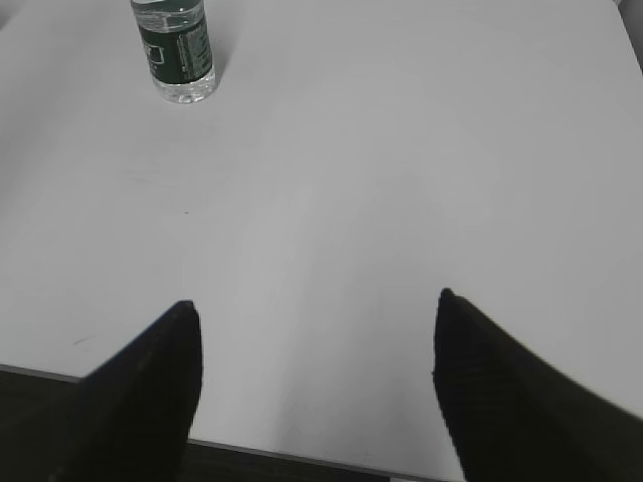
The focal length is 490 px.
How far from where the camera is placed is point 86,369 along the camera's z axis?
333mm

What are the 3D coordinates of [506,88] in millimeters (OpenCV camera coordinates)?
(190, -139, 516)

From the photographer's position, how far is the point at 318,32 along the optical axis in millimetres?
549

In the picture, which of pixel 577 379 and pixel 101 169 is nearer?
pixel 577 379

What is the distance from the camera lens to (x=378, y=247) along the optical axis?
0.399m

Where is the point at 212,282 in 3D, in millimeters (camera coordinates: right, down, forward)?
(-84, 46, 374)

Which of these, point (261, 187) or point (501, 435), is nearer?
point (501, 435)

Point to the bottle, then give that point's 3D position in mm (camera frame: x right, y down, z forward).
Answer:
[176,52], at (-123, -142, 413)

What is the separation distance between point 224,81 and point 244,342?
271mm

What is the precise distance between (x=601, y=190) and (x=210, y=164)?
349 mm

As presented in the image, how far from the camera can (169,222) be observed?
40.2 cm

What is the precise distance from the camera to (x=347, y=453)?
31.3 centimetres

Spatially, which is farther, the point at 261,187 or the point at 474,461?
the point at 261,187

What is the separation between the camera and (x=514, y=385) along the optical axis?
0.080 meters

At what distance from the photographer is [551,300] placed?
1.246 feet

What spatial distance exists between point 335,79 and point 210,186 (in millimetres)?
179

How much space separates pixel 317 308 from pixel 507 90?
31.6cm

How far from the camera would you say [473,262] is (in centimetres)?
39.5
